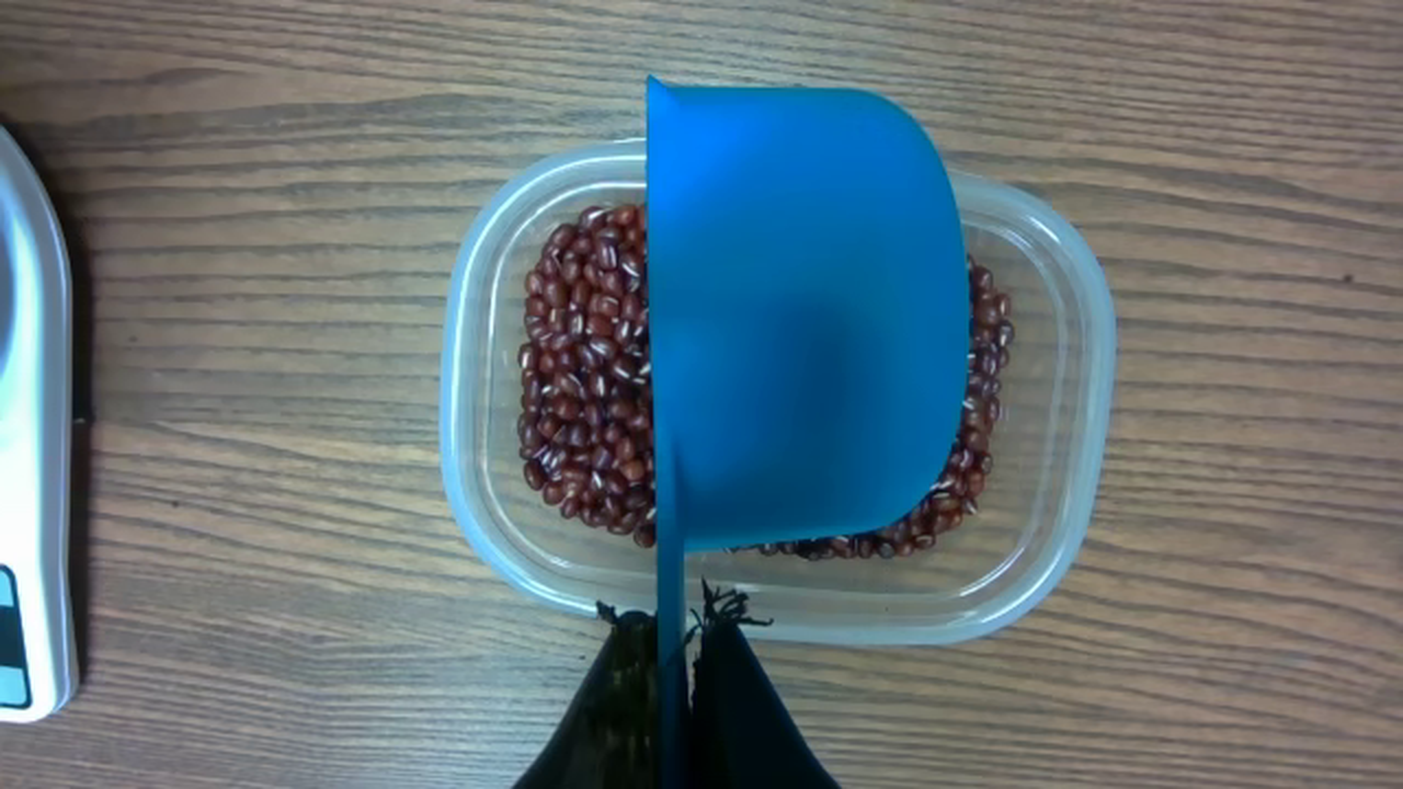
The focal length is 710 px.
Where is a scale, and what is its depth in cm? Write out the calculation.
Location: (36, 294)
Edges: (39, 185), (39, 717)
Apparent span = 717 - 185 = 532 px
Physical span ≈ 17.9 cm
Depth = focal length · physical span / apparent span = 710 · 17.9 / 532 = 23.9 cm
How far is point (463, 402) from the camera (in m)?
0.17
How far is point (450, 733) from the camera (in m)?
0.26
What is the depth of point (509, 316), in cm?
18.4
